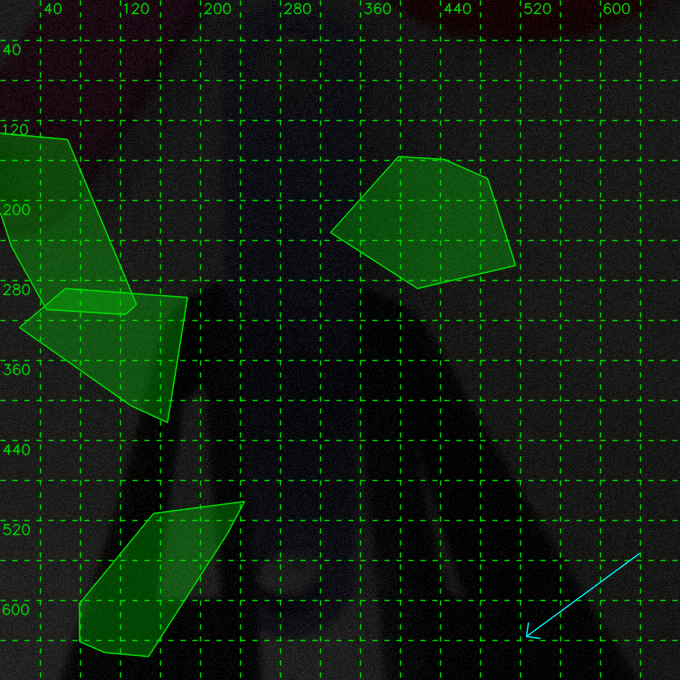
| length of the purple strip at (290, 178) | 88 millimeters. |
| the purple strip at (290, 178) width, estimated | 17 millimeters. |
